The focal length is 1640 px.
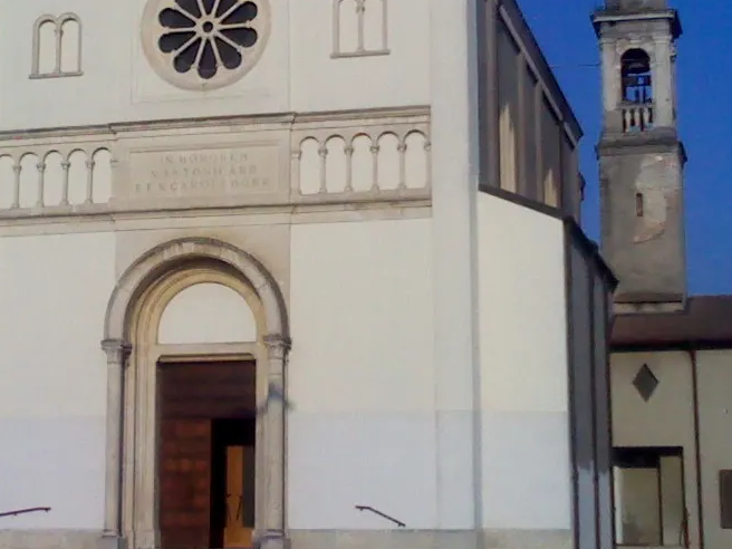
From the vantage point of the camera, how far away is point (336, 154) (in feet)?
106

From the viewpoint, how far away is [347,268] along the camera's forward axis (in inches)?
1258

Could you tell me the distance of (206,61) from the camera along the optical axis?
1315 inches

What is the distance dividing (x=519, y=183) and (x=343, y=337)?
9.50m

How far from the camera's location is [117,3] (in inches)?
1335

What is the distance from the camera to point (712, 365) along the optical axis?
1762 inches

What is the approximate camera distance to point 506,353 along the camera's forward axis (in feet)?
104

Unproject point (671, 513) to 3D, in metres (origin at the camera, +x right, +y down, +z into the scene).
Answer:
(8.50, 6.65, 46.80)

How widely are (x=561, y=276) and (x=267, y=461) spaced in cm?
662

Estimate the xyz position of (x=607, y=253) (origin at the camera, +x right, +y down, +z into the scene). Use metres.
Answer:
(7.39, -0.65, 50.84)

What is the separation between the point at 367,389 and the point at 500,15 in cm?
1005

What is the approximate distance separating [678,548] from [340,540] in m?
18.6

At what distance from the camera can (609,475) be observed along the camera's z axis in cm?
3905

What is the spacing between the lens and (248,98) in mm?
33022

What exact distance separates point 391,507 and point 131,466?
5.29m

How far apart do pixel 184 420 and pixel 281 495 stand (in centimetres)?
279

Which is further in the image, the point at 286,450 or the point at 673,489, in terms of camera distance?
the point at 673,489

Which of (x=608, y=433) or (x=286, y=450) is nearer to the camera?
(x=286, y=450)

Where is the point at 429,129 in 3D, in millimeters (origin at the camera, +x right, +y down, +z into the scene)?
(1230, -2830, 32091)

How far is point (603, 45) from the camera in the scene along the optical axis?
51.1 metres
